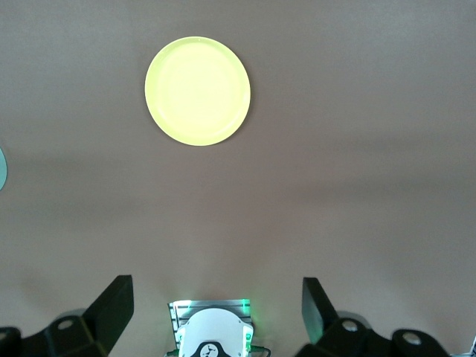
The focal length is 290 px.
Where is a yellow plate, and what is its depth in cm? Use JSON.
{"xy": [198, 91], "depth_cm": 51.6}
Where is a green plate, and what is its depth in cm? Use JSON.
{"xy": [2, 167], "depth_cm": 56.6}
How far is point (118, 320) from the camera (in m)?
0.13
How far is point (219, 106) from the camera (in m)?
0.53
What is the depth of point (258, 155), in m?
0.56
